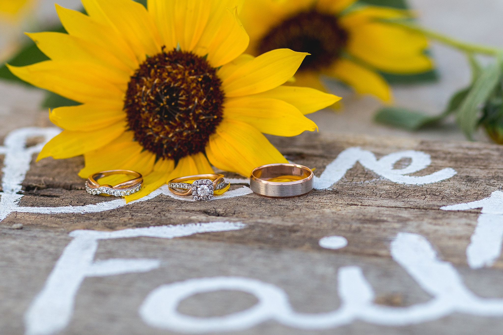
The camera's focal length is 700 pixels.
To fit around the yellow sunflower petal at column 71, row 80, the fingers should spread 0.5 inches.
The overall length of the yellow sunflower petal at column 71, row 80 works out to 1.7 inches.
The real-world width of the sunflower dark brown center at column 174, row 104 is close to 1.6 inches.
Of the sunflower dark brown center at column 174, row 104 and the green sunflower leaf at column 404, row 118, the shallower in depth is the sunflower dark brown center.
